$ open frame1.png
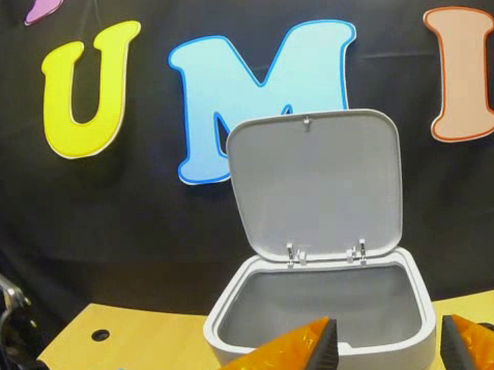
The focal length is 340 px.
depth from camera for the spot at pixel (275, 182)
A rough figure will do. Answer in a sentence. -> The camera is 36 centimeters from the spot at pixel (275, 182).
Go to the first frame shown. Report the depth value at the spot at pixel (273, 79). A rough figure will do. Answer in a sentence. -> Its depth is about 54 centimeters.
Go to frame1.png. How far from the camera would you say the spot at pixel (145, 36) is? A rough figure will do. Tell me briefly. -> Close to 59 centimeters.
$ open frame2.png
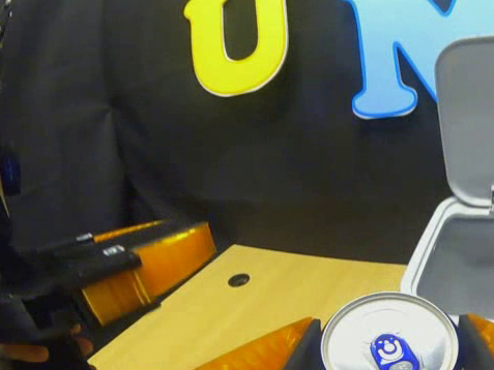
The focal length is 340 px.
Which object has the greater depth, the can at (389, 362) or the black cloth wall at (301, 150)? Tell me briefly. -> Looks like the black cloth wall.
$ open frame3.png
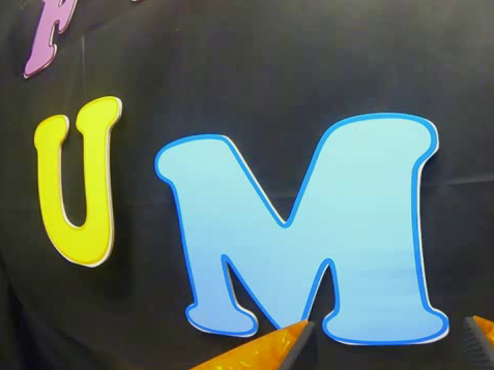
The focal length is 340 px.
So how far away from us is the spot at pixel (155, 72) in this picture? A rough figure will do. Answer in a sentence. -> It's roughly 44 centimeters from the lens.
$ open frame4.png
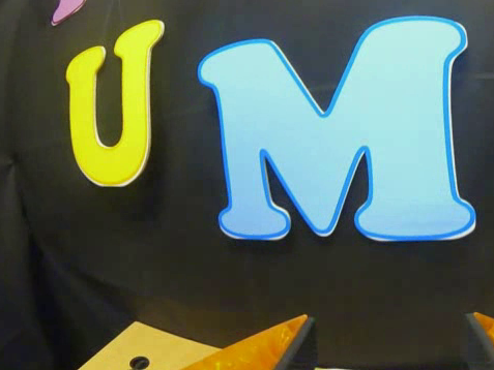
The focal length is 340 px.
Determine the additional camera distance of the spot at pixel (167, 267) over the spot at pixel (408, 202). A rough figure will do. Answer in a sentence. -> The spot at pixel (167, 267) is farther by 25 centimeters.
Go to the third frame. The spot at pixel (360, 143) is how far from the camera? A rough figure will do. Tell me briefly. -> Close to 31 centimeters.
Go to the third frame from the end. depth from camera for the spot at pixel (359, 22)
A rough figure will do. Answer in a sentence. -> Its depth is about 46 centimeters.
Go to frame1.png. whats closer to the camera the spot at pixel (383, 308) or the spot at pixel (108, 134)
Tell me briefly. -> Looks like the spot at pixel (383, 308).
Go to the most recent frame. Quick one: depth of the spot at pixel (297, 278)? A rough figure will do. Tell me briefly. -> 45 centimeters from the camera.
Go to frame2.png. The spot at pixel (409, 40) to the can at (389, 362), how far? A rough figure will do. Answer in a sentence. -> The distance is about 49 centimeters.
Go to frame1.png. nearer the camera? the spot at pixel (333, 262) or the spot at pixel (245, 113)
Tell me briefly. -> The spot at pixel (333, 262), by the look of it.
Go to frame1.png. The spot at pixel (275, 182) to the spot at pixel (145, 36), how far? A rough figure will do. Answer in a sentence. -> I'd say 47 centimeters.
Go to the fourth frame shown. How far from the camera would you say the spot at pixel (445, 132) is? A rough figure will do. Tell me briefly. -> Roughly 30 centimeters.
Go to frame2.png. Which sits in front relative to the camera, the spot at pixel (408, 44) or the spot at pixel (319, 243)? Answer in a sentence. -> The spot at pixel (408, 44) is nearer.
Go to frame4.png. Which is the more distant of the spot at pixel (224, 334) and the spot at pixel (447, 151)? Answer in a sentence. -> The spot at pixel (224, 334) is the farther one.
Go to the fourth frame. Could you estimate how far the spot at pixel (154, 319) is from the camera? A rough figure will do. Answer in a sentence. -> I'd say 70 centimeters.
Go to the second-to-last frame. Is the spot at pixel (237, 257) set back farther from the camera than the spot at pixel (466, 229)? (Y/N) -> Y
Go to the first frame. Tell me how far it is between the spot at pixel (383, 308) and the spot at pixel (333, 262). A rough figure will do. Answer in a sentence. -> My estimate is 11 centimeters.
